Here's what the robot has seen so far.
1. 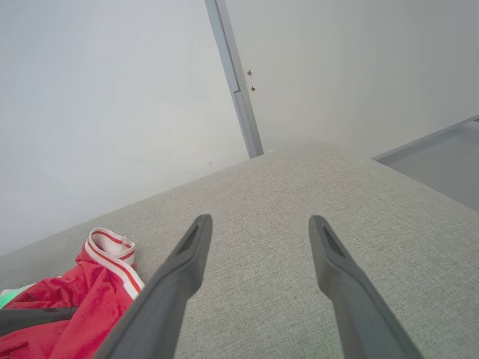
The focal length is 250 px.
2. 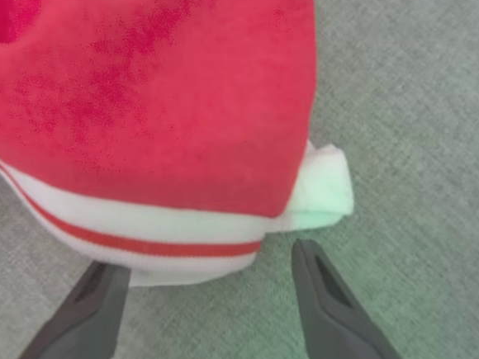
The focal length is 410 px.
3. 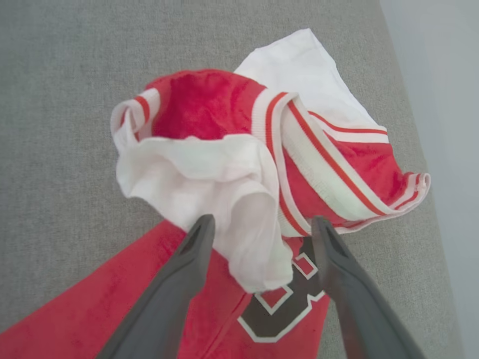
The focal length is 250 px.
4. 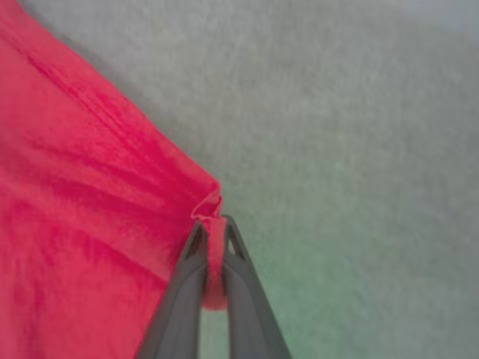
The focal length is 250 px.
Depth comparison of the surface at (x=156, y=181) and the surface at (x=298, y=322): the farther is the surface at (x=298, y=322).
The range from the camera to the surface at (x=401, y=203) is 6.6 in.
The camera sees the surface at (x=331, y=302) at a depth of 6.3 in.
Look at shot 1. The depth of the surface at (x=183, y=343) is 7.5 in.
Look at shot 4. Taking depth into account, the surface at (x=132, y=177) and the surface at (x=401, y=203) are 6.6 in apart.
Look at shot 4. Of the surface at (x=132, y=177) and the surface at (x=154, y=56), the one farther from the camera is the surface at (x=154, y=56).
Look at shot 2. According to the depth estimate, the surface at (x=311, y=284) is 3.5 in from the camera.
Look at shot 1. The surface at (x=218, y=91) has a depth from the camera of 20.2 in.
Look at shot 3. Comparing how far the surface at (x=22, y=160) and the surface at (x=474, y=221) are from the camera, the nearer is the surface at (x=22, y=160).
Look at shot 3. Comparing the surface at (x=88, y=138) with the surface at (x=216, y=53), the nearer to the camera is the surface at (x=88, y=138).
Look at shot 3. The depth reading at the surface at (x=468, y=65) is 10.1 in.
